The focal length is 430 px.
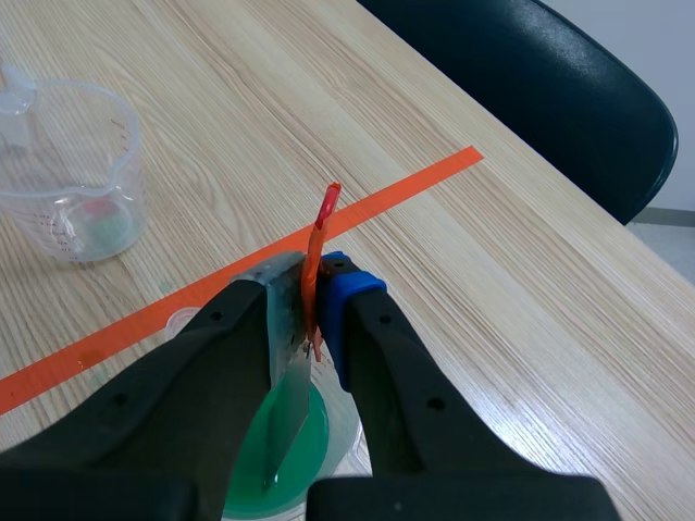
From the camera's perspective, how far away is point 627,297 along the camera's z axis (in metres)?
0.363

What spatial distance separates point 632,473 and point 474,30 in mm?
468

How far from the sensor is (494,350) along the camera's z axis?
313 mm

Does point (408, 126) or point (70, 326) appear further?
point (408, 126)

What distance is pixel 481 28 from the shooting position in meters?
0.490

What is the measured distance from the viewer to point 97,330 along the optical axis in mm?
270

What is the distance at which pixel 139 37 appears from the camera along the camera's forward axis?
42.9 cm

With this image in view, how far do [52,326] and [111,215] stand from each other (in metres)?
0.080

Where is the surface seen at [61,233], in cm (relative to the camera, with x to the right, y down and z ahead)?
(-17.1, -1.6, 25.4)

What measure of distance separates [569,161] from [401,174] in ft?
0.662

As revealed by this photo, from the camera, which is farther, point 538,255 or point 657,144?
point 657,144

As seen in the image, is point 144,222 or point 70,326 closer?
point 70,326

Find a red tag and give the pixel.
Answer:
(320, 243)

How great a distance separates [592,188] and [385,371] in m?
0.453

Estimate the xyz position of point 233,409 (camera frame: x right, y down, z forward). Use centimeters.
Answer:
(-2.4, 3.2, 9.0)

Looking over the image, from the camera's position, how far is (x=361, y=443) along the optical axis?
0.259m

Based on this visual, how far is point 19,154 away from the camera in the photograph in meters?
0.283

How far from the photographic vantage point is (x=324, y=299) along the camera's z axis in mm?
117

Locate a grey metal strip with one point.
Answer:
(289, 364)
